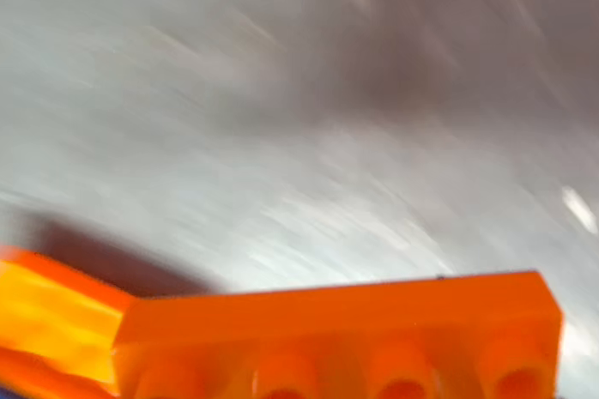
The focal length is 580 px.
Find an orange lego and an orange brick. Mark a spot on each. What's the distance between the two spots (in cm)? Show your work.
Orange lego: pixel (299, 398), depth: about 7.9 cm
Orange brick: pixel (36, 316), depth: about 15.5 cm
Gap across the image: about 7.6 cm
Depth gap = 15.5 - 7.9 = 7.6 cm
Distance = sqrt(gap across the image^2 + depth gap^2) = sqrt(7.6^2 + 7.6^2) = 10.7 cm
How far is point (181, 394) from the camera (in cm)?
7.7
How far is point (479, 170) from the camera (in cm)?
14.9
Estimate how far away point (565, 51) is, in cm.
14.3
